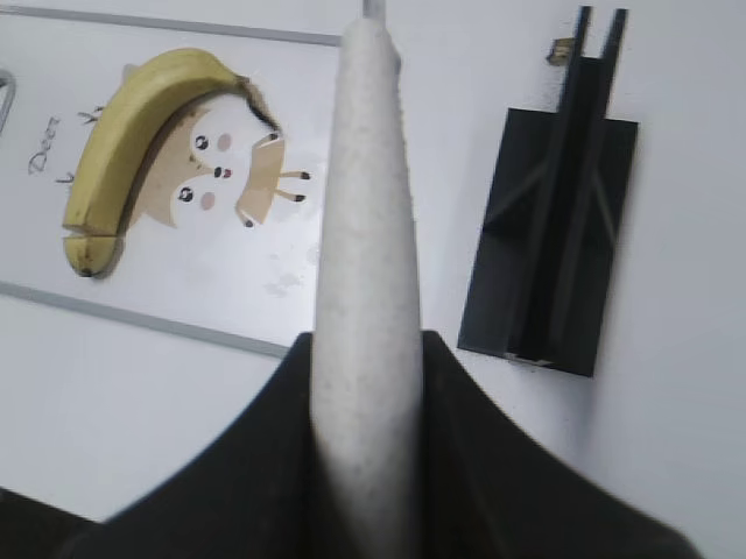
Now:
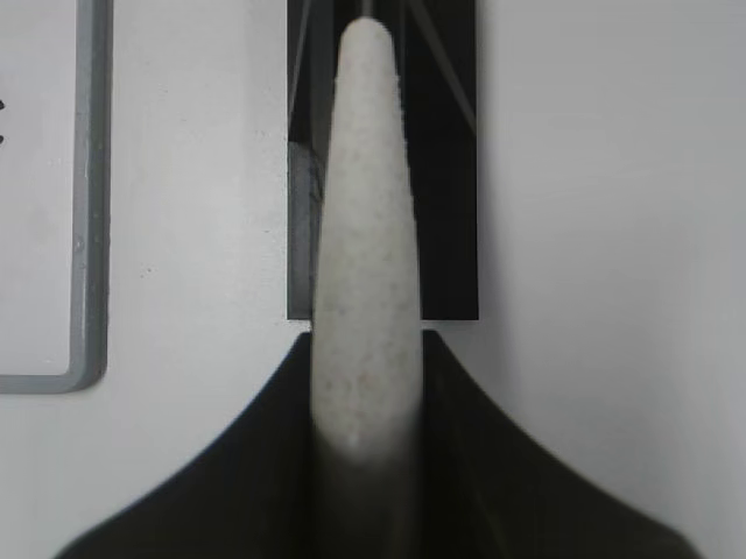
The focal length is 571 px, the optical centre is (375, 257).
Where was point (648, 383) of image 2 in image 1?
[717, 454]
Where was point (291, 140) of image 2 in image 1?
[483, 231]
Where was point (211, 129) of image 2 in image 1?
[431, 215]
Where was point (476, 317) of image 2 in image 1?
[590, 375]
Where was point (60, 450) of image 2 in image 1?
hidden
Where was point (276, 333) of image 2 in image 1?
hidden
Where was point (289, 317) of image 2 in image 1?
[458, 347]
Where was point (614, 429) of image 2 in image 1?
[685, 482]
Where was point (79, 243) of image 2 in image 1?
hidden
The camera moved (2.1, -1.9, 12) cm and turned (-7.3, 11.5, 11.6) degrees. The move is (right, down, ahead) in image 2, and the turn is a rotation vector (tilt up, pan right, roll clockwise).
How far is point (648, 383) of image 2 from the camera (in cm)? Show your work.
Match in image 1: (717, 454)
Lens distortion: small
Corrected for the turn = (717, 454) rotated by (7.3, -11.5, -11.6) degrees = (591, 309)
Disparity in y = 309 - 383 = -74 px
Pixels from centre = 309 - 257 = 52 px
Depth = (focal length * move down - pixels from centre * move ahead) / disparity = (571 * (-1.9) - 52 * 12) / (-74) = (-1084.9 - 624) / (-74) = -1708.9 / (-74) = 23.1 cm
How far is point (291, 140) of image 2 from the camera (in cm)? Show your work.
Match in image 1: (483, 231)
Lens distortion: small
Corrected for the turn = (483, 231) rotated by (7.3, -11.5, -11.6) degrees = (354, 149)
Disparity in x = 354 - 291 = 63 px
Pixels from centre = 354 - 375 = -21 px
Depth = (focal length * move right - pixels from centre * move ahead) / disparity = (571 * 2.1 - (-21) * 12) / 63 = (1199.1 - (-252)) / 63 = 1451.1 / 63 = 23.0 cm
